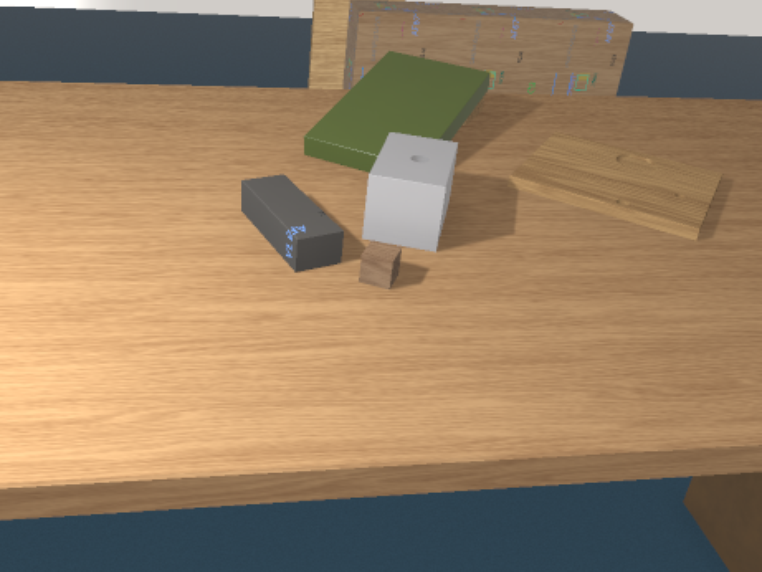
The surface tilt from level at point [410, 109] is 12 degrees.
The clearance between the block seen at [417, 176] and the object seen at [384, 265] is 5 cm.
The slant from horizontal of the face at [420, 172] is 0 degrees.
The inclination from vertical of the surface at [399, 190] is 0 degrees.
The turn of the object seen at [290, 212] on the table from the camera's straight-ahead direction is 34 degrees.
